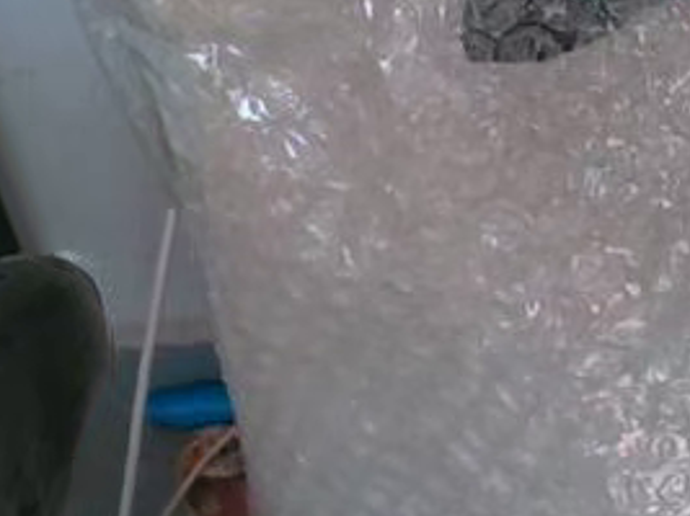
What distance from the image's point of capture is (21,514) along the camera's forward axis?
83 millimetres

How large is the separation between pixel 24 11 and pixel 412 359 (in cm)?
70.0

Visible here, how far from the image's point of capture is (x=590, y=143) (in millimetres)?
183

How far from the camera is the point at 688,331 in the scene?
198 mm

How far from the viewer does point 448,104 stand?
0.19m

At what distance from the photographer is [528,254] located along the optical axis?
0.20 m

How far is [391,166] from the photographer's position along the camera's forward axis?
0.651 feet

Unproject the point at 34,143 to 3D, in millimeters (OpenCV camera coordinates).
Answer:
(-264, -98, 898)

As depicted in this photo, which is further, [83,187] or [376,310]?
[83,187]

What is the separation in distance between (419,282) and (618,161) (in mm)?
50

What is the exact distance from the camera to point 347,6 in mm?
182

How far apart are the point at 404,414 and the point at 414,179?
6.5 centimetres

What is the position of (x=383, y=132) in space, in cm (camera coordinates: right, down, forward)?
(0.7, -2.3, 19.4)

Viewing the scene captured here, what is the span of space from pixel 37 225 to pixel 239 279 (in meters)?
0.73

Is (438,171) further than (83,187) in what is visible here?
No

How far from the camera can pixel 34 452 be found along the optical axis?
8.5cm

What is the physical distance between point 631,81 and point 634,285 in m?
0.04

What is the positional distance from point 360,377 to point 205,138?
0.215 feet

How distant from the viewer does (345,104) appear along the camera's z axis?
19.4cm

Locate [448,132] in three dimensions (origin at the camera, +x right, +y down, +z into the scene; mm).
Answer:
(19, -23, 189)
